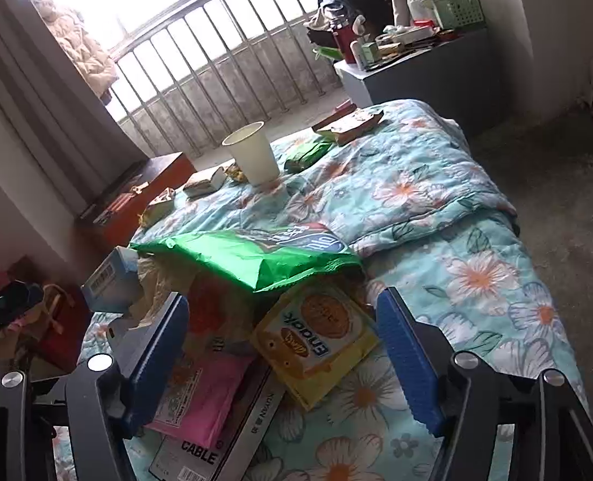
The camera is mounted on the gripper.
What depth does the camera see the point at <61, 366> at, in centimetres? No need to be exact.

about 109 cm

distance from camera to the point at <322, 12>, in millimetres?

about 1400 mm

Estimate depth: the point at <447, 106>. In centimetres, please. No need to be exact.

about 106 cm

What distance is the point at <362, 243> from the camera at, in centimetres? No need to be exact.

about 33 cm

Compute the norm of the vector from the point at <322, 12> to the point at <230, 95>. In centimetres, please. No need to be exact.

about 107 cm

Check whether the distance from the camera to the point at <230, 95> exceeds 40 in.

yes

